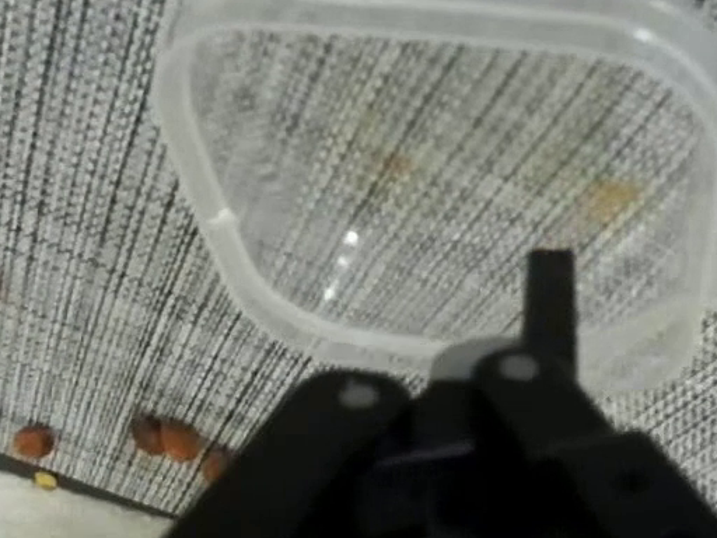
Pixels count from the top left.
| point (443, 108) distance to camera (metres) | 0.190 |
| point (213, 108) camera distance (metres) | 0.207 |
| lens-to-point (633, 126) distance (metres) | 0.181 |
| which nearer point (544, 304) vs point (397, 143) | point (544, 304) |
